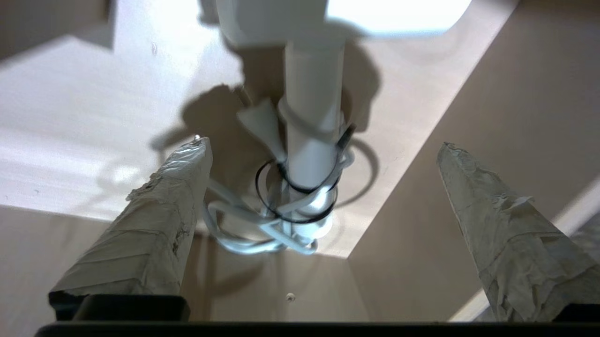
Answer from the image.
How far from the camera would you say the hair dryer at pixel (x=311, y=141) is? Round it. It's about 0.19 m away.
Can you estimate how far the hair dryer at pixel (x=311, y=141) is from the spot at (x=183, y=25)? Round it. Roughly 0.11 m in a straight line.
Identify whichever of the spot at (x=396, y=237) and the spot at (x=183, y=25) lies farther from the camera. The spot at (x=396, y=237) is farther.
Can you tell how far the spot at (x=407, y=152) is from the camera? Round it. I'd say 0.27 m.
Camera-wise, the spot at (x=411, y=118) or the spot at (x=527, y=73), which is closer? Closer: the spot at (x=527, y=73)
